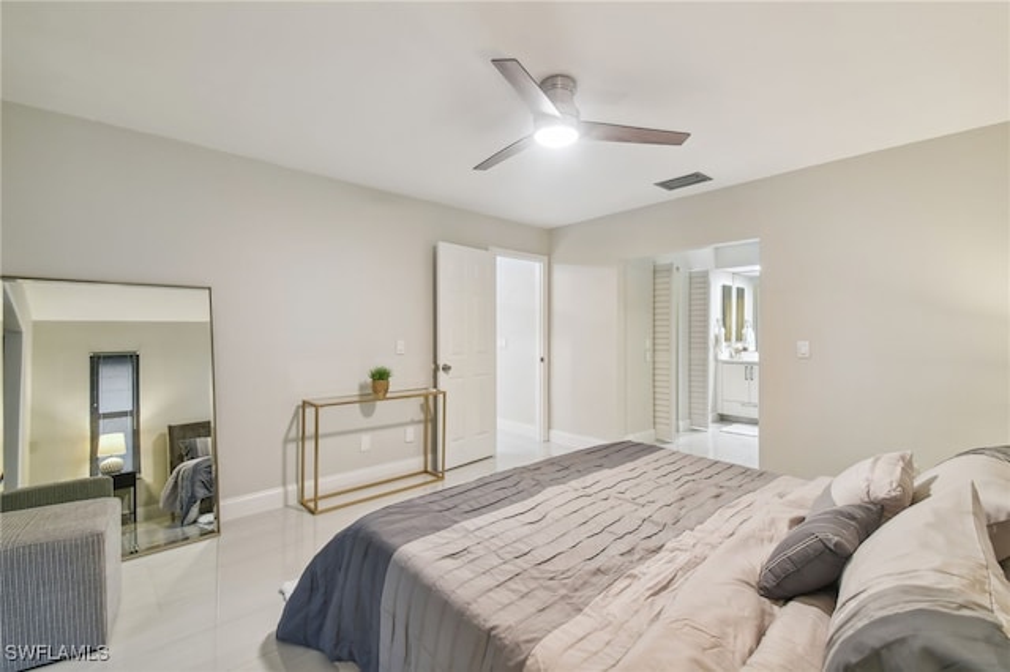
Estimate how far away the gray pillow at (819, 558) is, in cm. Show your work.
Edges: (851, 504), (777, 601)
Physical span ~ 30.1 cm
Apparent span = sqrt((851 - 777)**2 + (601 - 504)**2) = 122 px
Focal length ~ 440 px
Distance from the camera = focal length * physical span / apparent span = 440 * 30.1 / 122 = 108.6 cm
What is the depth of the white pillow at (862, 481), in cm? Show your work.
Edges: (813, 502), (911, 502)
Physical span ~ 28.3 cm
Apparent span = 911 - 813 = 98 px
Distance from the camera = focal length * physical span / apparent span = 440 * 28.3 / 98 = 127.1 cm
